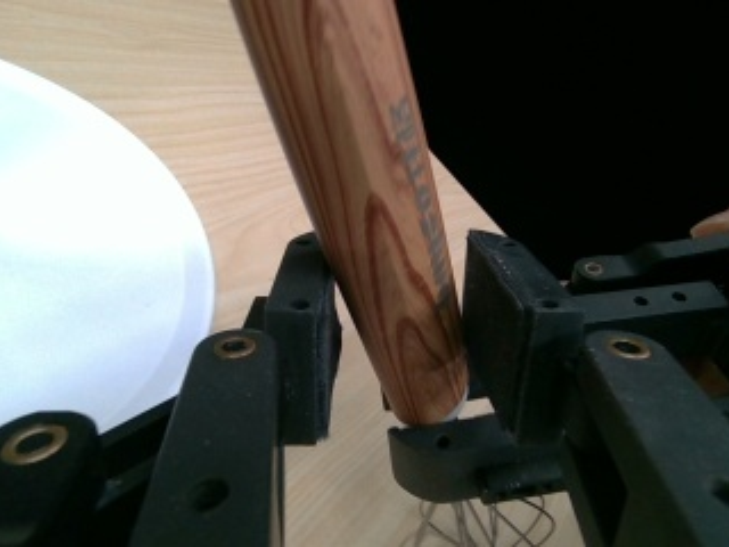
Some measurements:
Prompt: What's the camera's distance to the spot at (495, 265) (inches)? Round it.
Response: 4

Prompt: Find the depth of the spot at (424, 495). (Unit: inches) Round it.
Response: 5

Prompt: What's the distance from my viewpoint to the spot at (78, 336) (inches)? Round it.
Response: 7

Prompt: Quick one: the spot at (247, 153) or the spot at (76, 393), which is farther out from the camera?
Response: spot at (247, 153)

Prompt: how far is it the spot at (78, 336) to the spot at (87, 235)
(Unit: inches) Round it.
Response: 2

